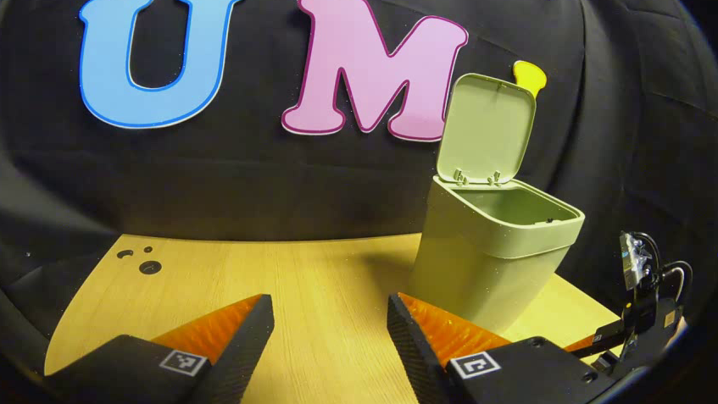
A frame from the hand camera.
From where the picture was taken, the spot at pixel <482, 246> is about 28.1 cm away.
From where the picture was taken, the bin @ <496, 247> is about 26.4 cm away.
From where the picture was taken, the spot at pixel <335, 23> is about 35.6 cm away.
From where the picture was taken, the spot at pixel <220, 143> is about 42.5 cm away.
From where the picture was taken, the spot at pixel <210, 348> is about 8.3 cm away.
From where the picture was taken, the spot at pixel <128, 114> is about 31.4 cm away.
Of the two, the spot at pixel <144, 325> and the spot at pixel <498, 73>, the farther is the spot at pixel <498, 73>.
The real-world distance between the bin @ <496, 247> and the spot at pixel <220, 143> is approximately 45.8 cm.
